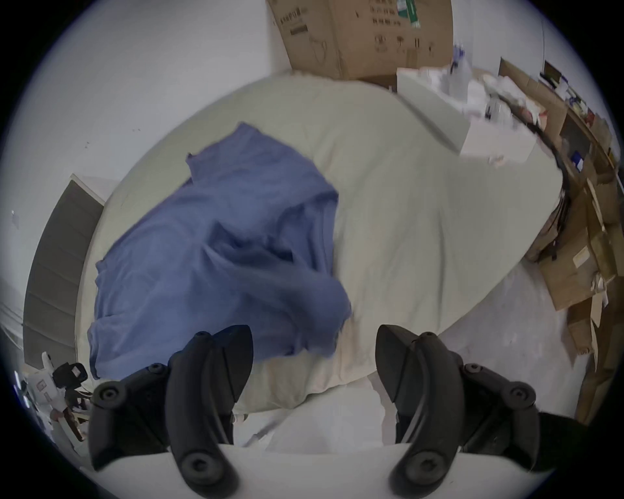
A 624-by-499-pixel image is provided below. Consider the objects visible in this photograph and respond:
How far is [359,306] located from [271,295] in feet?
0.296

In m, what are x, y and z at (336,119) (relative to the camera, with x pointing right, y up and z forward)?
(0.048, 0.259, 0.304)

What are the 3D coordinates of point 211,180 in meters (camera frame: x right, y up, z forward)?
(-0.180, 0.125, 0.287)

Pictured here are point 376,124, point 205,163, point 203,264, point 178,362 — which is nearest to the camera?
point 178,362

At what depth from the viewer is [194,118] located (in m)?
0.630

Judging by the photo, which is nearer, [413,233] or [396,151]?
[413,233]

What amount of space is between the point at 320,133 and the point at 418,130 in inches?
7.11

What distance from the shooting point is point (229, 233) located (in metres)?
0.218

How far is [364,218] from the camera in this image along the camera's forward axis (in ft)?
0.654

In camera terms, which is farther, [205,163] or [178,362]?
[205,163]

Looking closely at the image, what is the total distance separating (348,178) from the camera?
229mm

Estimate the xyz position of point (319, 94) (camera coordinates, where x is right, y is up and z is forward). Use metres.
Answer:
(0.022, 0.421, 0.386)

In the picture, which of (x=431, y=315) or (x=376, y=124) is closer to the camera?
(x=431, y=315)

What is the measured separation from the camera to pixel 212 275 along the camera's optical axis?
21.0 cm

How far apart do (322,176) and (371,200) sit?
76mm

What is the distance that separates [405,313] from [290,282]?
0.117 metres

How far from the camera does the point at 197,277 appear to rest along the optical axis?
214mm

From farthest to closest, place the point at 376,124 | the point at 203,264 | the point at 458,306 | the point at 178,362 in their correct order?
the point at 376,124
the point at 203,264
the point at 458,306
the point at 178,362

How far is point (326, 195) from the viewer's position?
0.717 ft

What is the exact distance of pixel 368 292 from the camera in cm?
16.8

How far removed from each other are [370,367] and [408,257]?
0.372ft

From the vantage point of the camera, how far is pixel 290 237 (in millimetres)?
205

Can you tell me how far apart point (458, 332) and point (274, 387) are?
195 mm
